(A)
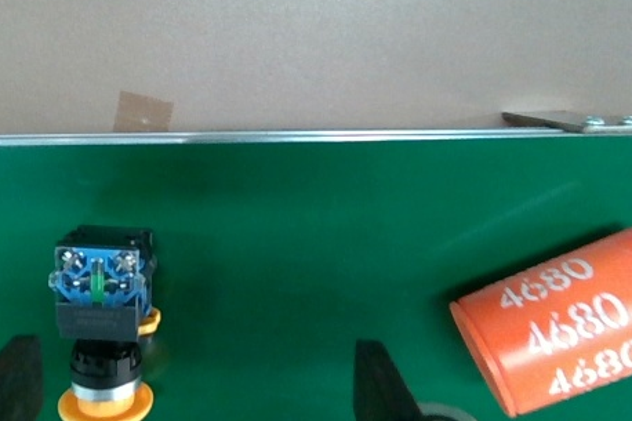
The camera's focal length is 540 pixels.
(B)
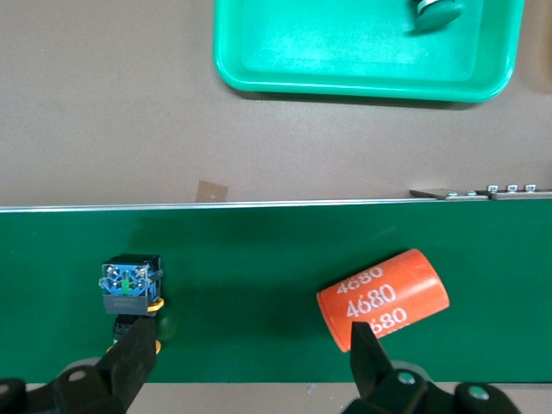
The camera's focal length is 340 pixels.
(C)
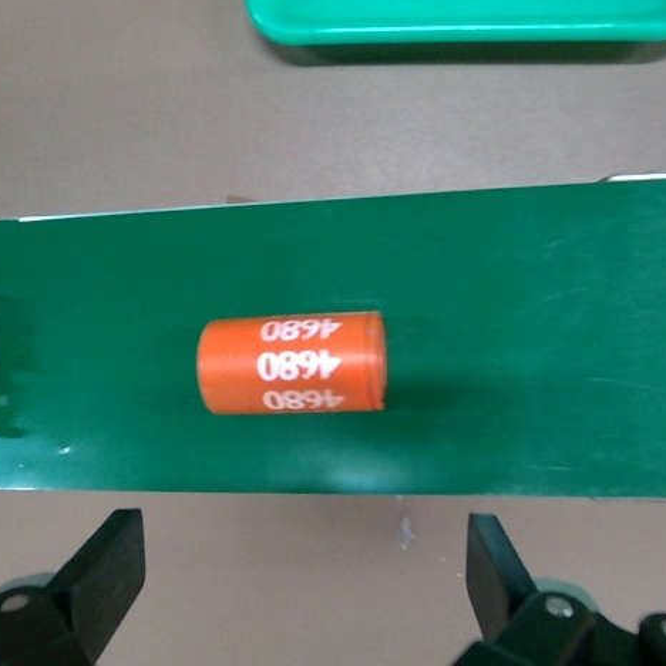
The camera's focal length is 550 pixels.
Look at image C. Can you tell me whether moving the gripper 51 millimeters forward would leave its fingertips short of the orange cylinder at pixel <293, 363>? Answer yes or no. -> Yes
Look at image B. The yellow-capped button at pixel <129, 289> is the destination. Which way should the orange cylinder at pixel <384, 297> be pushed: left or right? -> Left
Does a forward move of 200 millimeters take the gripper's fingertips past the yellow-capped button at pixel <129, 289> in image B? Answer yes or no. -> Yes
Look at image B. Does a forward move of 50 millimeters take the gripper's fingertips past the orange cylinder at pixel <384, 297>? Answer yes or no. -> No
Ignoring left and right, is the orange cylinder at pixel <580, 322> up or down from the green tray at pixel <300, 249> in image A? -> Down
